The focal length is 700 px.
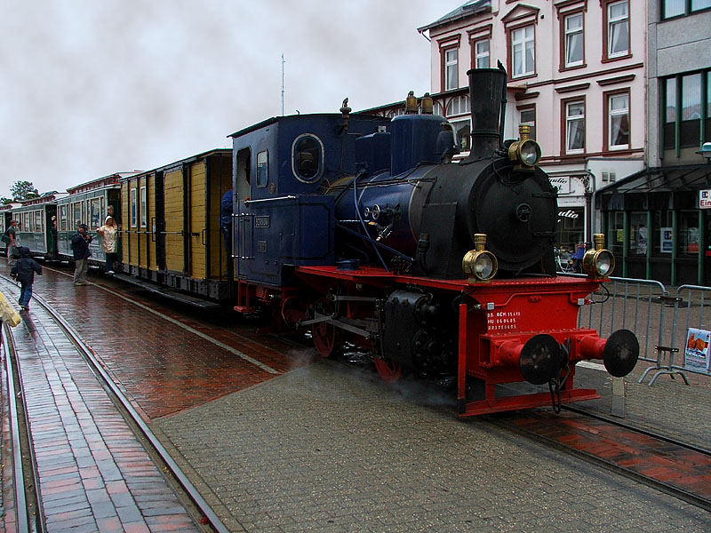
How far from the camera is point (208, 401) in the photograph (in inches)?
273

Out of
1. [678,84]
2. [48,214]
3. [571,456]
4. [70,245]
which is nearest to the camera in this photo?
[571,456]

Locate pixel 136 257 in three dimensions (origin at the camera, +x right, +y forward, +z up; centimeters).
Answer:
(-553, 1775, 24)

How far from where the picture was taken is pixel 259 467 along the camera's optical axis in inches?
199

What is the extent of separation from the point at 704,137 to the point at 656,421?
51.6ft

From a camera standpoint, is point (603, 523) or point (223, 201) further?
point (223, 201)

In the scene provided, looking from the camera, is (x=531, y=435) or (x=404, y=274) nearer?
(x=531, y=435)

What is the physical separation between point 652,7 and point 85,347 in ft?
60.8

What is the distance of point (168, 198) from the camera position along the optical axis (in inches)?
589

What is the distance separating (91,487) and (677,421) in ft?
15.9

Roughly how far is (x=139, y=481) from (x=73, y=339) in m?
6.06

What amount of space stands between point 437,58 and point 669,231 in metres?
11.8

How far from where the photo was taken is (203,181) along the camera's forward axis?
493 inches

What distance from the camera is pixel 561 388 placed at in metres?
6.38

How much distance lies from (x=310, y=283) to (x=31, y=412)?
3469 millimetres

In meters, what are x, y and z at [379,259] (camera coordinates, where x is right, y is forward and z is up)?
(0.27, 7.96, 0.08)

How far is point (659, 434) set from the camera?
5.73 meters

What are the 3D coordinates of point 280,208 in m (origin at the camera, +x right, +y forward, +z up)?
(-0.95, 8.87, 0.73)

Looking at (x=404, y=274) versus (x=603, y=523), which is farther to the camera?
(x=404, y=274)

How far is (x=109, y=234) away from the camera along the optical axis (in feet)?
64.0

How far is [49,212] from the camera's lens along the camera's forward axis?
29.0 m

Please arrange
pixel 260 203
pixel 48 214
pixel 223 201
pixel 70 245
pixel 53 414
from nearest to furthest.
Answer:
pixel 53 414, pixel 260 203, pixel 223 201, pixel 70 245, pixel 48 214

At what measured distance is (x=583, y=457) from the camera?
205 inches
